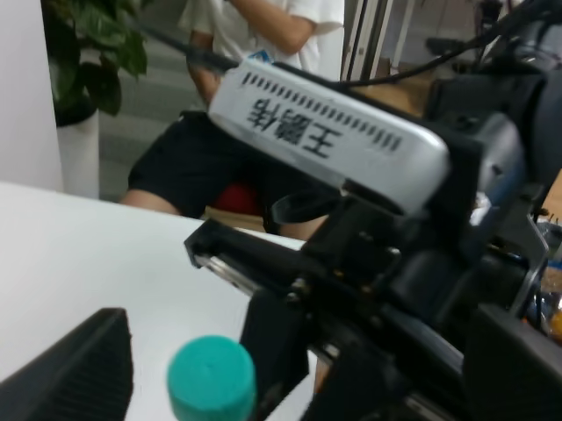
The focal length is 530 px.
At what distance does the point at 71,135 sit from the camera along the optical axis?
4.323 ft

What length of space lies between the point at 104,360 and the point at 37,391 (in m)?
0.021

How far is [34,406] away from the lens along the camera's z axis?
9.1 centimetres

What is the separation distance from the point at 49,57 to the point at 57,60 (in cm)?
1.7

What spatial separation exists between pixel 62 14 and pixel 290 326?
122.3cm

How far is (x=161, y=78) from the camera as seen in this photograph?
2512mm

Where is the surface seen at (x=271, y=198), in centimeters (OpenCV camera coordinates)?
(-3.0, -3.1, 111.0)

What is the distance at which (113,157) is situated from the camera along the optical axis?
186.5 cm

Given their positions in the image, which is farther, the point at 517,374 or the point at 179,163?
the point at 179,163

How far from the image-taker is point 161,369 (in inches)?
19.83

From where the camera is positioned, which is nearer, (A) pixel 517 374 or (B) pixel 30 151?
(A) pixel 517 374

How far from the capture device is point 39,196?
2.348ft

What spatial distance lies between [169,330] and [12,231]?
25.2 centimetres

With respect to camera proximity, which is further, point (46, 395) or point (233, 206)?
point (233, 206)

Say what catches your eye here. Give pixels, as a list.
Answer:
- teal cap (211, 377)

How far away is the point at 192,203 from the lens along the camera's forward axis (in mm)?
1113

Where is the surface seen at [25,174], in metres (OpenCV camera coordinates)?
(-0.451, -0.067, 0.932)

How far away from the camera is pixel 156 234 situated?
0.675 m
